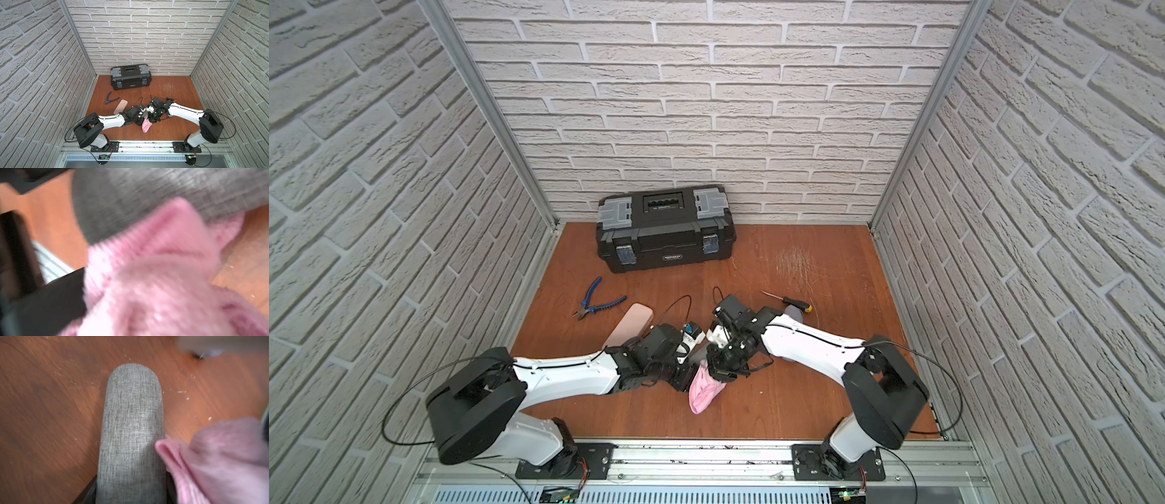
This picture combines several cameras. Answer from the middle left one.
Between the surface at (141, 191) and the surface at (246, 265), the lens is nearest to the surface at (141, 191).
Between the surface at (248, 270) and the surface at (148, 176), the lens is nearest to the surface at (148, 176).
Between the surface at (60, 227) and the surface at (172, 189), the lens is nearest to the surface at (172, 189).
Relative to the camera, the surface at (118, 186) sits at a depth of 7.4 centimetres.
